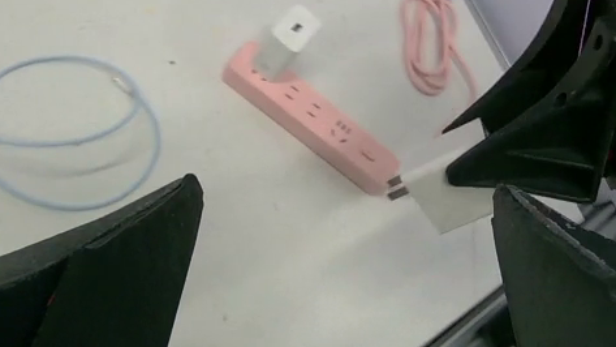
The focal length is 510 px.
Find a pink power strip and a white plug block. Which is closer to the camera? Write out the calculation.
Pink power strip: at (314, 121), depth ≈ 50.7 cm
White plug block: at (288, 37), depth ≈ 46.0 cm
Comparison: 46.0 < 50.7
Answer: white plug block
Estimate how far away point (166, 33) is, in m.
0.486
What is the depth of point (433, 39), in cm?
72.3
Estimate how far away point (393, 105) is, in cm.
62.4
